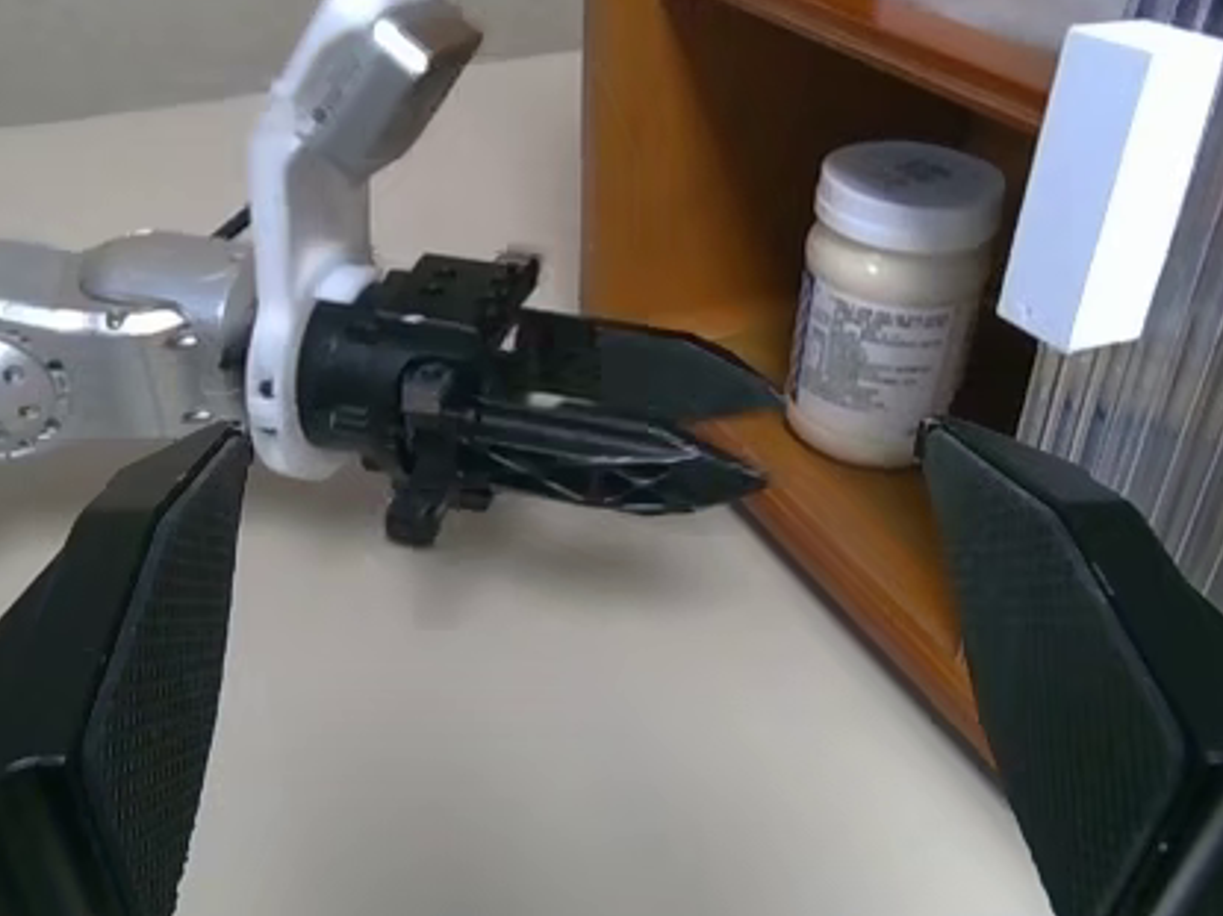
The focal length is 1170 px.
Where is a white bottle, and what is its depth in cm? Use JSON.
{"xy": [909, 210], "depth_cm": 31.5}
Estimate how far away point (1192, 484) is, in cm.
22.9
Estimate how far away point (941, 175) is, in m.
0.334
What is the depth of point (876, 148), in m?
0.349
